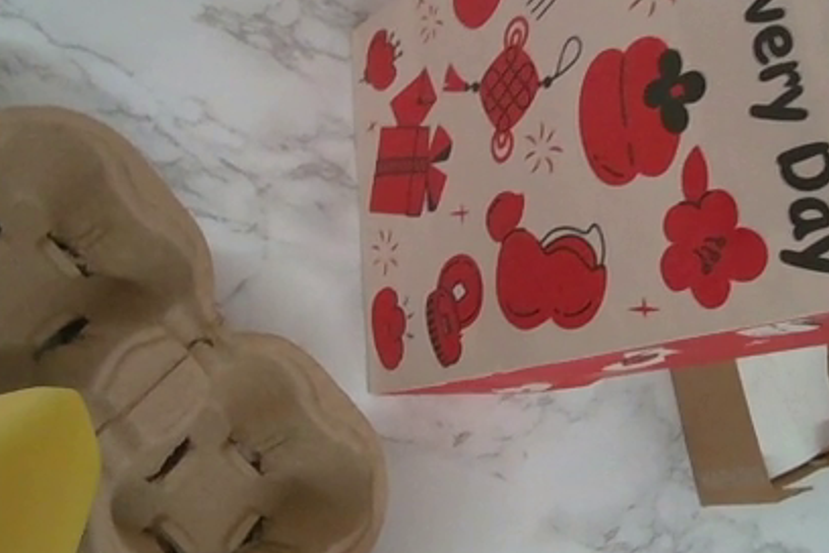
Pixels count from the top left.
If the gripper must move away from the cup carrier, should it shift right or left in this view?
Right
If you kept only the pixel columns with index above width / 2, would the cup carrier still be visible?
No
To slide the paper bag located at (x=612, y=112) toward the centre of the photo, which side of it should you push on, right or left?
Right
